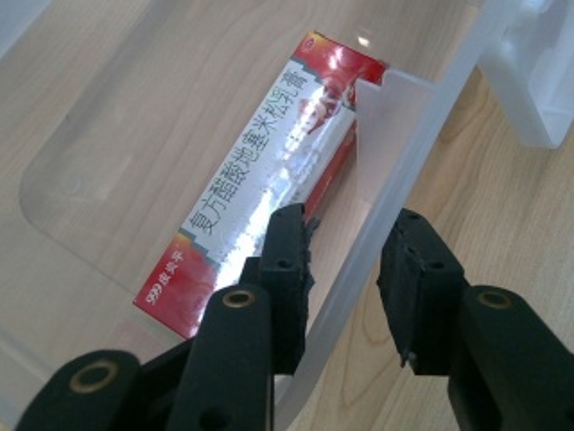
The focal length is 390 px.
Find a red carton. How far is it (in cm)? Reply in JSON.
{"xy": [293, 148], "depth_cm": 17.1}
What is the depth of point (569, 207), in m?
0.177
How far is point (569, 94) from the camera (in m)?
0.120
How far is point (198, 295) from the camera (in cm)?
16.0
